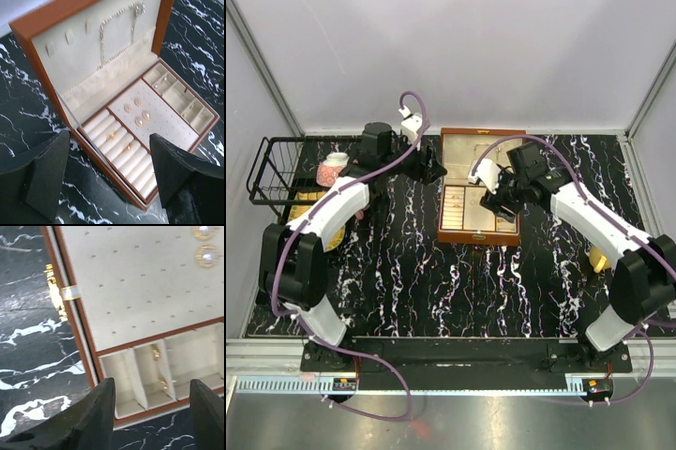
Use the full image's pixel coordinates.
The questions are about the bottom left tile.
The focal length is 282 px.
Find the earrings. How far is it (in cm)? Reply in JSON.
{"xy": [207, 255], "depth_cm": 19.6}
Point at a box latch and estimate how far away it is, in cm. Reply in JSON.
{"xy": [55, 291], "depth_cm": 19.0}
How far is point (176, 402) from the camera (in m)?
0.23
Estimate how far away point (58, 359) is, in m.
0.26
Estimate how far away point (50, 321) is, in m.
0.24
